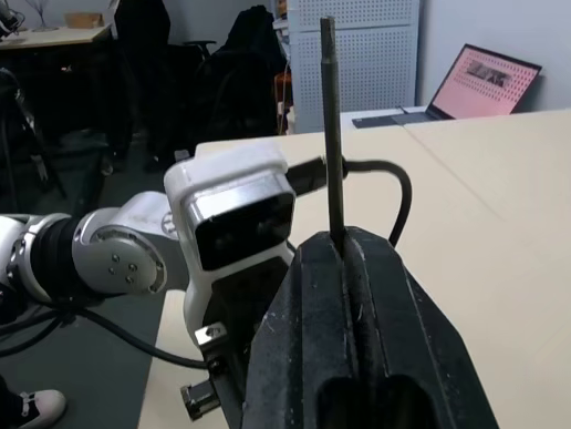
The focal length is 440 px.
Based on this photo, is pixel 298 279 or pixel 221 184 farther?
pixel 221 184

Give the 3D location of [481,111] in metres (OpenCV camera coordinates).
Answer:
(0.467, -0.245, 1.012)

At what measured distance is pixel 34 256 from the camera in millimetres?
294

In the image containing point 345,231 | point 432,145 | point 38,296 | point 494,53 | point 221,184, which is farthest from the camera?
point 494,53

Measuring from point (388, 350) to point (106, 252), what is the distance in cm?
25.0

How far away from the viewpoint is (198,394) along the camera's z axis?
0.21 m

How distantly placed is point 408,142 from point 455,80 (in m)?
0.50

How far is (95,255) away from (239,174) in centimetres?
15.2

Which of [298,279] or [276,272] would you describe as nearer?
[298,279]

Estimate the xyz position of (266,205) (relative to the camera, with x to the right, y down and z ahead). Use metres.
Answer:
(-0.008, -0.003, 0.171)

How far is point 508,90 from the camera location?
933 mm

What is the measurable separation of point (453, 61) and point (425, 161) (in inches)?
27.11

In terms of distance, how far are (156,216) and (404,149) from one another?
51.6 cm

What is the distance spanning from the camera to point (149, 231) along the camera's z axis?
267 mm

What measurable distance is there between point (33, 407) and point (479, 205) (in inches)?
45.13

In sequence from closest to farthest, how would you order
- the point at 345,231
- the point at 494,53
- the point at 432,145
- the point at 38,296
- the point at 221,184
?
the point at 345,231, the point at 221,184, the point at 38,296, the point at 432,145, the point at 494,53

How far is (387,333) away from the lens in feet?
0.21

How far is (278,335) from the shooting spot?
0.07 meters

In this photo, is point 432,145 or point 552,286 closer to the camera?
point 552,286

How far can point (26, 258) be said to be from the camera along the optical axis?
0.29 m

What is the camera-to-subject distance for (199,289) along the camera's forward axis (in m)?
0.19

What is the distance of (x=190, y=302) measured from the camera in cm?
19.4

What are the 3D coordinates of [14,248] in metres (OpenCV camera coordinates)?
(-0.185, 0.023, 0.298)
